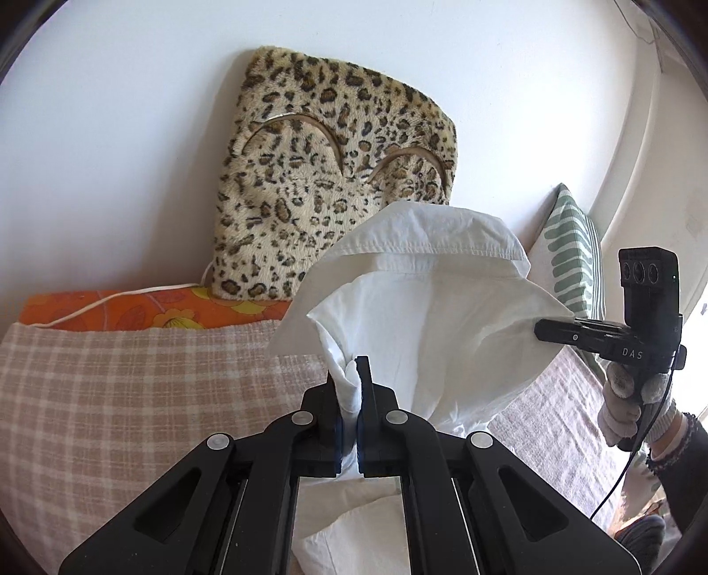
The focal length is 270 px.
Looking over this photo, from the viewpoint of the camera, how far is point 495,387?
179 mm

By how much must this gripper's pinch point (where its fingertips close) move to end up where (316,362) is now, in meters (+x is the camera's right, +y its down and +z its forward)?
(-0.038, 0.047, 0.182)

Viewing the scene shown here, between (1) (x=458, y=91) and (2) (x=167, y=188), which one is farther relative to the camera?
(1) (x=458, y=91)

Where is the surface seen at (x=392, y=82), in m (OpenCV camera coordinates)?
(0.062, -0.295, 0.293)

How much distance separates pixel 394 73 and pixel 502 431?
54.4 centimetres

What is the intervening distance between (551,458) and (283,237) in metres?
0.520

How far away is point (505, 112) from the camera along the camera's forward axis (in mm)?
412

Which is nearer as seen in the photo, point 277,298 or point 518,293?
point 518,293

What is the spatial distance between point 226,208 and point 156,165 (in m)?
0.137

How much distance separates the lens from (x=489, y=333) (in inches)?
7.58

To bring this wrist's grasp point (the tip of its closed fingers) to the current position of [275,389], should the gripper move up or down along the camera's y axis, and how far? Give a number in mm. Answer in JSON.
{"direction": "down", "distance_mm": 66}

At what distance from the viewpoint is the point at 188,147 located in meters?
0.283

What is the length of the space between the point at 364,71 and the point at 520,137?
1.440 ft

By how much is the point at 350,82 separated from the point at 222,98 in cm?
16.9

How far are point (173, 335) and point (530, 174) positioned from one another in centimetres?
83.9

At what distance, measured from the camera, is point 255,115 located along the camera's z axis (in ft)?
0.853

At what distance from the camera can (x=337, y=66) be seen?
260 mm

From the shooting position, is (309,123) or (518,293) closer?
(518,293)

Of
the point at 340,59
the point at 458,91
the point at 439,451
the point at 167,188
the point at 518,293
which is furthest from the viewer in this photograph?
the point at 458,91

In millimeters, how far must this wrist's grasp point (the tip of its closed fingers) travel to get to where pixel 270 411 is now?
160

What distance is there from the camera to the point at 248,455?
64mm

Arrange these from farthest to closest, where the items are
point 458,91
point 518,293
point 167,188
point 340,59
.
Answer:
point 458,91 → point 167,188 → point 340,59 → point 518,293

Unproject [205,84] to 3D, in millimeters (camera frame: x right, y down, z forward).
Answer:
(-183, -268, 235)

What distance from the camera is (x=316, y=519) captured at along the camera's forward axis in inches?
6.04

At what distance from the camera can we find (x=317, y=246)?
1.228 feet

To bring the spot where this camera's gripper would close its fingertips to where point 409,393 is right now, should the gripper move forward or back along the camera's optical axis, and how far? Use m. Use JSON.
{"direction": "forward", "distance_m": 0.030}

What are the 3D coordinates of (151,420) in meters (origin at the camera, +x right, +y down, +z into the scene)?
(-0.185, 0.120, 0.184)
